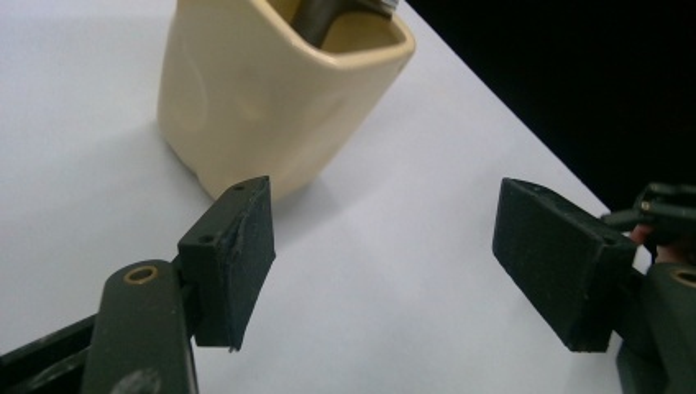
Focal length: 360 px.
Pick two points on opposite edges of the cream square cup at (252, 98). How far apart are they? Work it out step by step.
Actual size ≈ 10.7 cm
Endpoints: (160, 96), (376, 102)
Apparent size = sqrt((376 - 160)^2 + (102 - 96)^2) = 216 px
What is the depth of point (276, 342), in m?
0.173
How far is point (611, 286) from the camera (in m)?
0.071
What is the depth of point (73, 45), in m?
0.207
